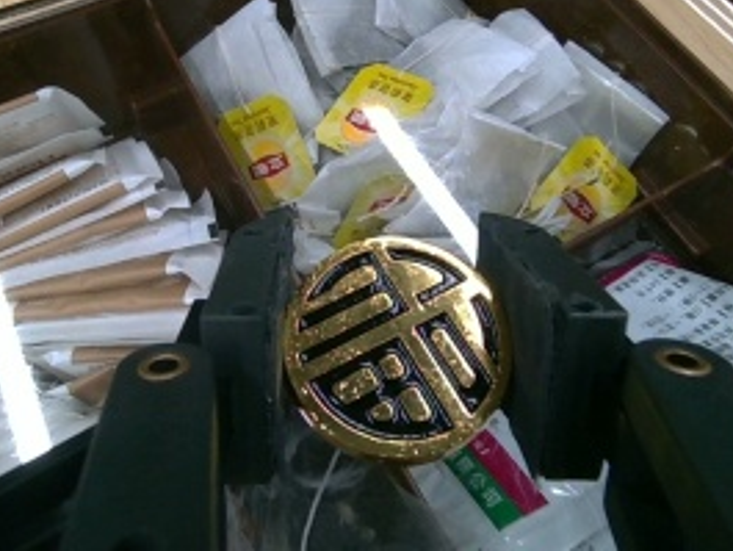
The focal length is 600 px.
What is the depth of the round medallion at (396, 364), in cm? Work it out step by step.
Actual size ≈ 3.2 cm
Edge pixels: (396, 239), (396, 458)
Apparent size = 458 − 239 = 219 px
Distance from the camera = focal length × actual size / apparent size = 600 × 3.2 / 219 = 8.8 cm
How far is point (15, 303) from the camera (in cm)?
15.1
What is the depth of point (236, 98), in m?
0.19
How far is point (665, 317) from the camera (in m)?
0.16
